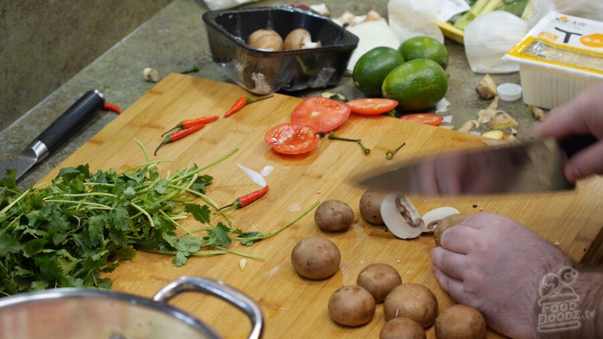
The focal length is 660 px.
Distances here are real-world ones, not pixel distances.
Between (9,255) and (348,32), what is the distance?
54.7 inches

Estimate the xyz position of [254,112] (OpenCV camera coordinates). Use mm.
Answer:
(-161, -196, 2260)

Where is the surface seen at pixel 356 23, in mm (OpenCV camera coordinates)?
(239, -641, 2895)

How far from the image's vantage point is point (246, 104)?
2295mm

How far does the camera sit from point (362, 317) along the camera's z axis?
4.75 feet

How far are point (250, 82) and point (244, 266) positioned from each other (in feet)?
2.78

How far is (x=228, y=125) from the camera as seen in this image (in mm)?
2207

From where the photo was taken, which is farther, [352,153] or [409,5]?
[409,5]

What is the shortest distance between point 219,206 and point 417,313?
27.3 inches

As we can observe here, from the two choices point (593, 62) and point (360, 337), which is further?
point (593, 62)

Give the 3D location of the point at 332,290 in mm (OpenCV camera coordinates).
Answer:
(75, 290, 1588)

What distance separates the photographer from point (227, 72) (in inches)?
96.4

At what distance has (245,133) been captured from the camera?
2.17m

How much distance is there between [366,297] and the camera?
1.46 m

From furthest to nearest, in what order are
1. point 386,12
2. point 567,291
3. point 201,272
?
point 386,12 → point 201,272 → point 567,291

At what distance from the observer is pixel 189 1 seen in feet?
10.5

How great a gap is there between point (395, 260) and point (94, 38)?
1.72m

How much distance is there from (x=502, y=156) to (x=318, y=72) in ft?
3.20

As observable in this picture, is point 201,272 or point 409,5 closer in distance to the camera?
point 201,272

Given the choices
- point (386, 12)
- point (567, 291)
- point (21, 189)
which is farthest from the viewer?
point (386, 12)

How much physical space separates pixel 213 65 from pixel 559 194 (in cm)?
150

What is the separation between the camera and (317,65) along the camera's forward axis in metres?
2.37

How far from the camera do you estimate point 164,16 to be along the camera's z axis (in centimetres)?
311
